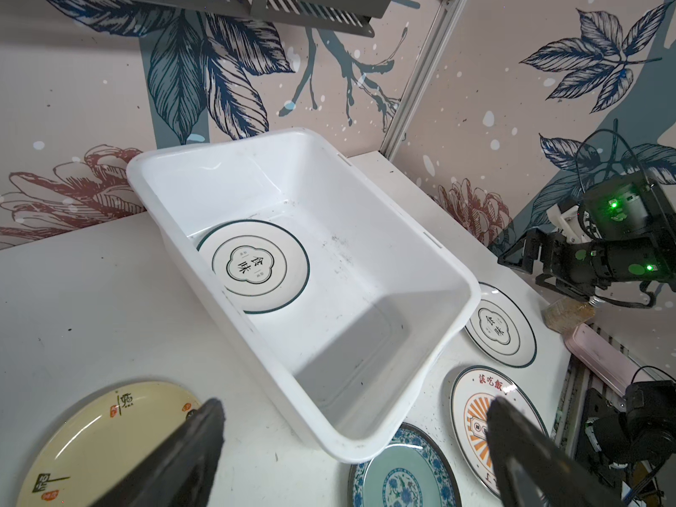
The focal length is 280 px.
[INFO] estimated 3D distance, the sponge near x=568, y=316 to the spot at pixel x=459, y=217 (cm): 36.7
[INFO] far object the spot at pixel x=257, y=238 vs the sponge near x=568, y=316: sponge near x=568, y=316
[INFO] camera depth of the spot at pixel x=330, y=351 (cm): 44.2
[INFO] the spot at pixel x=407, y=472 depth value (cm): 37.1
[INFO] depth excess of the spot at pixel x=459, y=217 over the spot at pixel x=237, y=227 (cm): 34.3
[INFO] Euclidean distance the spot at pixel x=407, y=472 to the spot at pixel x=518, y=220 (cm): 63.1
